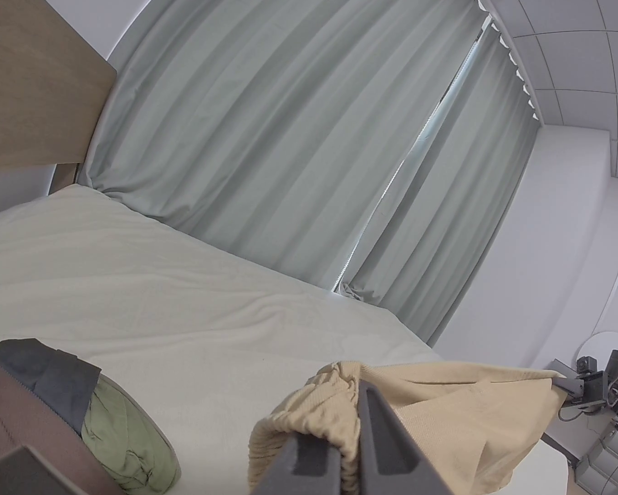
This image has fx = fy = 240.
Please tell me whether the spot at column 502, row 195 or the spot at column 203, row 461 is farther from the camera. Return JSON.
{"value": "spot at column 502, row 195"}
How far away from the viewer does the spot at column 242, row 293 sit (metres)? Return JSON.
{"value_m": 0.784}
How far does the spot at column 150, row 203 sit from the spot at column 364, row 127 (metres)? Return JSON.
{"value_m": 1.086}
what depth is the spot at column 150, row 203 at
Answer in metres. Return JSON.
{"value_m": 0.940}
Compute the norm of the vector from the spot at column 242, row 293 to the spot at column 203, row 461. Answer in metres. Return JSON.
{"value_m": 0.573}
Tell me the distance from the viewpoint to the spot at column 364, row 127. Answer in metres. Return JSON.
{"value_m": 1.160}
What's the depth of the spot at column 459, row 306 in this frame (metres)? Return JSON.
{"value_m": 1.902}
